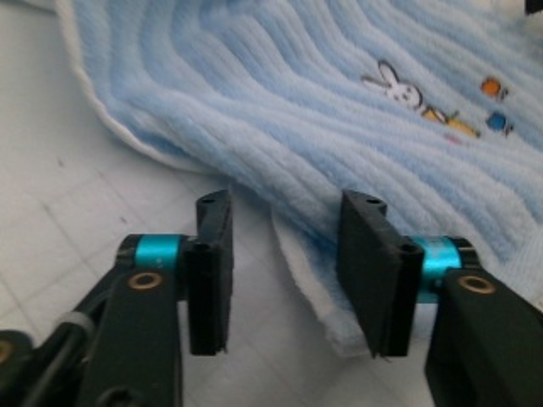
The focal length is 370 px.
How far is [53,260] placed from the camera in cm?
10.3

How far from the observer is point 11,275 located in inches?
3.87

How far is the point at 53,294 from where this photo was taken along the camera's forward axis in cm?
9.8

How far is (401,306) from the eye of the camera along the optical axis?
0.238 ft

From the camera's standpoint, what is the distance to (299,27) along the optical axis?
6.66 inches

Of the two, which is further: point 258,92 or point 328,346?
point 258,92

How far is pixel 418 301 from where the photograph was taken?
0.256 ft

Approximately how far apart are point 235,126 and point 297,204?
3.4cm

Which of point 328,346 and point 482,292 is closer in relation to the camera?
point 482,292

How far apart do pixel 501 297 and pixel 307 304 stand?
5.0 cm

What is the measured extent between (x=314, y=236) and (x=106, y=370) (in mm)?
68

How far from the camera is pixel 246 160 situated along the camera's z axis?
4.25 inches

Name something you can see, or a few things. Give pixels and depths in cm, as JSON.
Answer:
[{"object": "small embroidered rabbit", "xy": [401, 92], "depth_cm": 17.5}]

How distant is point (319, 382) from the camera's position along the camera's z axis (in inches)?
3.91

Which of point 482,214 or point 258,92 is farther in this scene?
point 258,92

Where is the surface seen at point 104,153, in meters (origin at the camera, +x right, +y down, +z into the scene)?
(-0.059, -0.018, 0.126)

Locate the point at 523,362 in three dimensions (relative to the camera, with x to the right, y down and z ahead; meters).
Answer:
(0.036, 0.023, 0.055)

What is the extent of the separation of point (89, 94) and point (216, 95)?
0.144 feet
